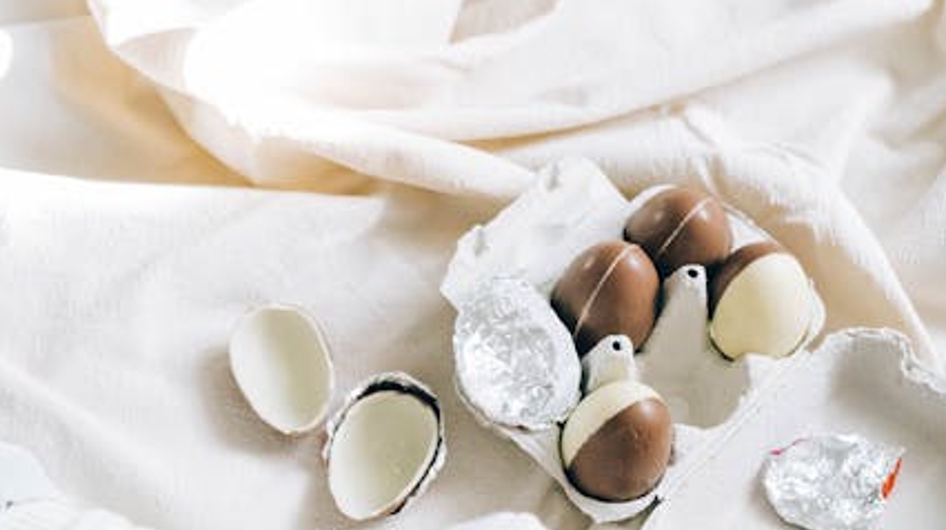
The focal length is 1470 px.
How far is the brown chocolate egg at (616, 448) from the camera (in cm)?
70.2
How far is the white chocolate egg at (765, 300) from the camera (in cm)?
74.7
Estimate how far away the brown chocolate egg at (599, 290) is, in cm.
74.3
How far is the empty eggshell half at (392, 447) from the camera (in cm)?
75.0
